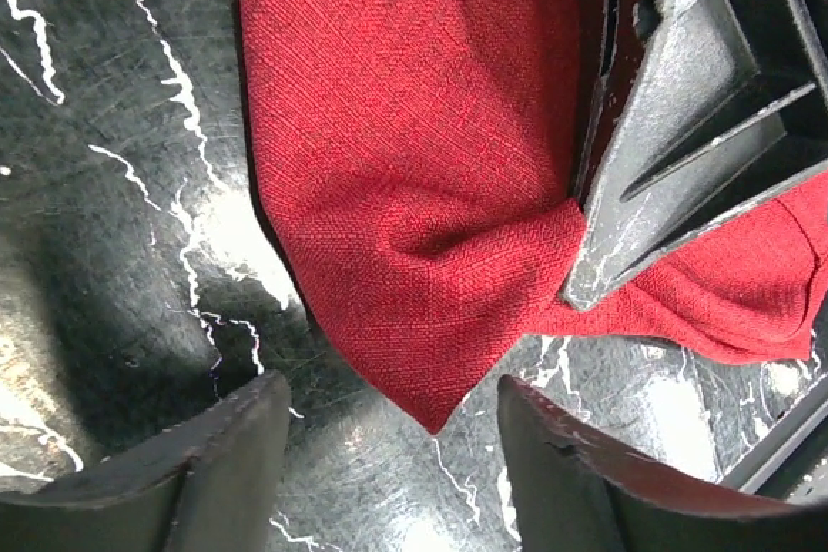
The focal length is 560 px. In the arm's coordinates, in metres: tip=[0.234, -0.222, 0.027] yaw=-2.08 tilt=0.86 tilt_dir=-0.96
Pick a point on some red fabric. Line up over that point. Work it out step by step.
Red fabric: at (412, 94)
Going straight down, the gripper lands at: (396, 389)
Gap right in the image ≈ 0.008 m
Gap up in the image ≈ 0.080 m
Image right, in the arm's axes = (cos(yaw), sin(yaw)) = (cos(-2.08), sin(-2.08)) = (-0.487, -0.873)
Image up, in the arm's axes = (-sin(yaw), cos(yaw)) = (0.873, -0.487)
Move = gap right × image right + gap up × image up = 0.008 × (-0.487, -0.873) + 0.080 × (0.873, -0.487) = (0.066, -0.046) m
Goal = tip + move = (0.234, -0.222) + (0.066, -0.046) = (0.300, -0.268) m
Length of the move = √(0.066² + (-0.046)²) = 0.080 m
Already lined up (within 0.02 m)? 0.080 ≥ 0.02, so no
